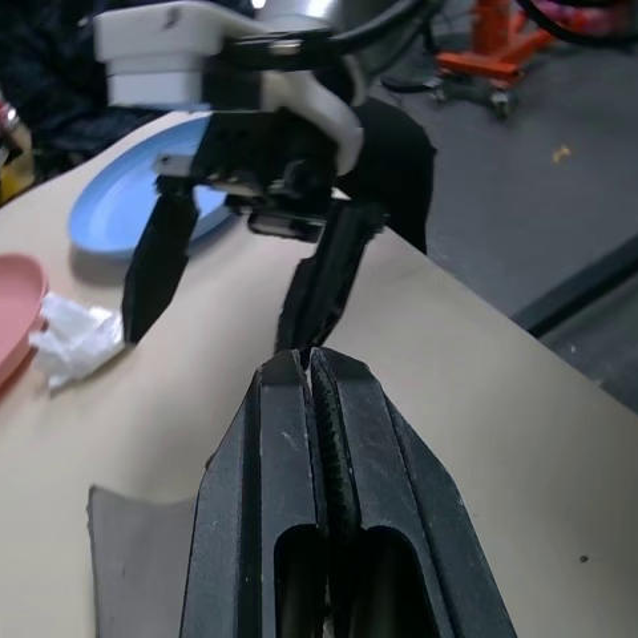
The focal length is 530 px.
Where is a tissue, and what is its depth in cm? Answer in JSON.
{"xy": [80, 339], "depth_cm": 35.4}
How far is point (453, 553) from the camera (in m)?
0.06
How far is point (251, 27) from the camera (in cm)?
16.8
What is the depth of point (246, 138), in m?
0.20
